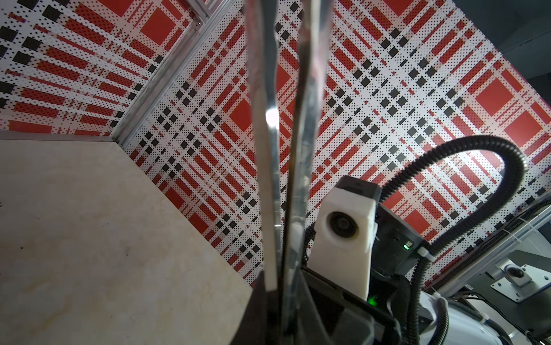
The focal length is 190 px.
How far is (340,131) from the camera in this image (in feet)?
1.89

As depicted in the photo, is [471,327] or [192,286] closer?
[471,327]

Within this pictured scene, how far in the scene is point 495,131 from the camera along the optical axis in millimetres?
531

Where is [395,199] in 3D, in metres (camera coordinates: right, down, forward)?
(0.350, 0.082, 0.583)

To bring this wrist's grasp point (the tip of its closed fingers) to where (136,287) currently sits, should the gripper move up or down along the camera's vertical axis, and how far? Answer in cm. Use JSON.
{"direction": "down", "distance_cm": 15.5}

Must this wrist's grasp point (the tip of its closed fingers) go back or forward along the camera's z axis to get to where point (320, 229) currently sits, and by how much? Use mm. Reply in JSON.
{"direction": "forward", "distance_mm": 47}

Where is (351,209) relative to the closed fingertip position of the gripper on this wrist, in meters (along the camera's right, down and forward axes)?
(0.047, -0.028, 0.030)

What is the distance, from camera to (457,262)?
59.0 centimetres

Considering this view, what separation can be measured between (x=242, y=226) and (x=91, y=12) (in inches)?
23.21

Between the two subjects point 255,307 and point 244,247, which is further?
point 244,247

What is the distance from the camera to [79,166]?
1.473 feet

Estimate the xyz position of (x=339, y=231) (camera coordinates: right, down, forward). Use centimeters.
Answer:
(4.2, 4.0, 13.6)

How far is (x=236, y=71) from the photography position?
1.942ft

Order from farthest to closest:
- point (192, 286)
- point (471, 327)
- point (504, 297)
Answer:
point (504, 297) → point (192, 286) → point (471, 327)

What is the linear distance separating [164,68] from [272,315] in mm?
709

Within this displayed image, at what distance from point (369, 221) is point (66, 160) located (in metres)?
0.62

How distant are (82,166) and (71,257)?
227 millimetres

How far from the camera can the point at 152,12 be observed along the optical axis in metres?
0.46

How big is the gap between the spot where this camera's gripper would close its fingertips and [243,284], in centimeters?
56.7

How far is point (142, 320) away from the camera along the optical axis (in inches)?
13.23

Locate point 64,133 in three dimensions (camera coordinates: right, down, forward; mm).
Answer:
(-553, -89, 496)

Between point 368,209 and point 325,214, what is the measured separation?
2.8 centimetres

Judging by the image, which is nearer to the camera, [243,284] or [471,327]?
[471,327]

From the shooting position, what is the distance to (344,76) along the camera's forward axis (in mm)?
558

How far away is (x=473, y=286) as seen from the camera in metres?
0.58

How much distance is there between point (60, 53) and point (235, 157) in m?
0.42

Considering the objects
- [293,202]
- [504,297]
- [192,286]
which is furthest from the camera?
[504,297]
